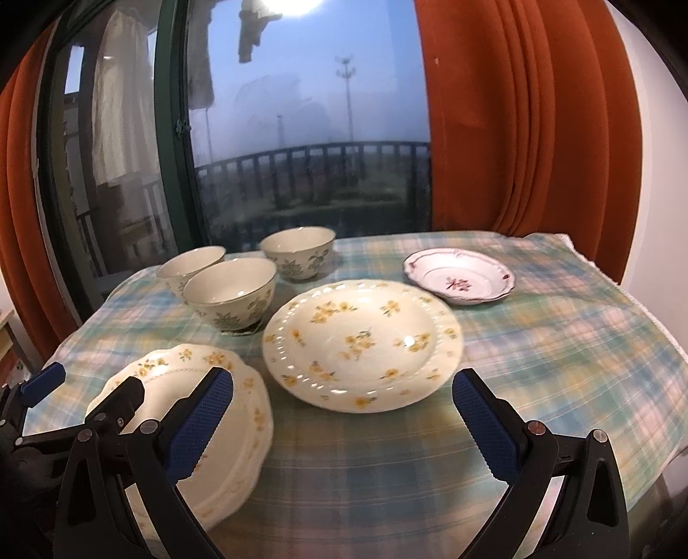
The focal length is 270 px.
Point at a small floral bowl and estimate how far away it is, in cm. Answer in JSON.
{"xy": [302, 257], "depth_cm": 37.6}
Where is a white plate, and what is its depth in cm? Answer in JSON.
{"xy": [361, 346], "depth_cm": 28.1}
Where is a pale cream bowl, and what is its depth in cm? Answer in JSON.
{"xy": [216, 290], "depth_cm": 33.6}
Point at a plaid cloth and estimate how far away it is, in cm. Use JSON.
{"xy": [397, 484], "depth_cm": 15.3}
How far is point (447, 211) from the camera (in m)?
0.57
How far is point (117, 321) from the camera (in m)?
0.35
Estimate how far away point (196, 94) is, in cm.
50.6
